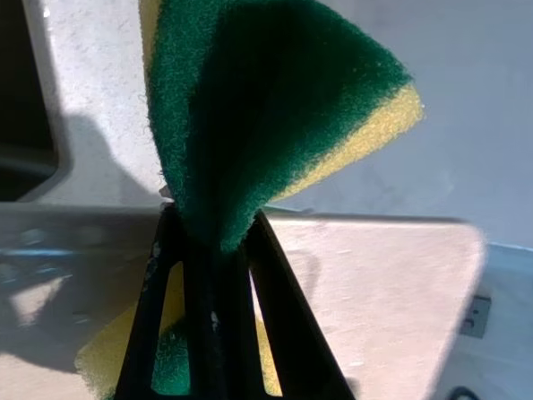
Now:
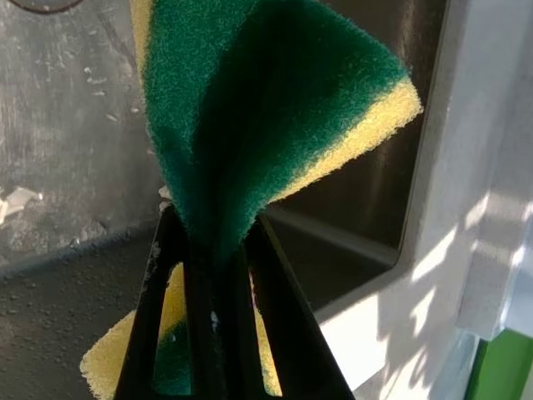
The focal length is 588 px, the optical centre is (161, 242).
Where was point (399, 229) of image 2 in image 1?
[41, 121]
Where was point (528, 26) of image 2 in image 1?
out of view
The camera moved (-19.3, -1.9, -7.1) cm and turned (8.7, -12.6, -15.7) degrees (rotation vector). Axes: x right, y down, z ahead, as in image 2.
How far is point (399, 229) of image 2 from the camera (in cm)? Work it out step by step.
Same point in image 1: (41, 121)
Lens distortion: small
With the camera's turn undone = (41, 121) rotated by (-8.7, 12.6, 15.7) degrees = (195, 203)
Disparity in x = 195 − 399 = -204 px
Pixels from centre = 195 − 161 = 34 px
Depth = (focal length × move right − pixels from centre × move ahead) / disparity = (588 × (-19.3) − 34 × (-7.1)) / (-204) = (-11348.4 − (-241.4)) / (-204) = -11107 / (-204) = 54.4 cm
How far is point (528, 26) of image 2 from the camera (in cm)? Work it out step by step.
Same point in image 1: out of view, so can't triangulate
Depth by eye ≈ 56.6 cm
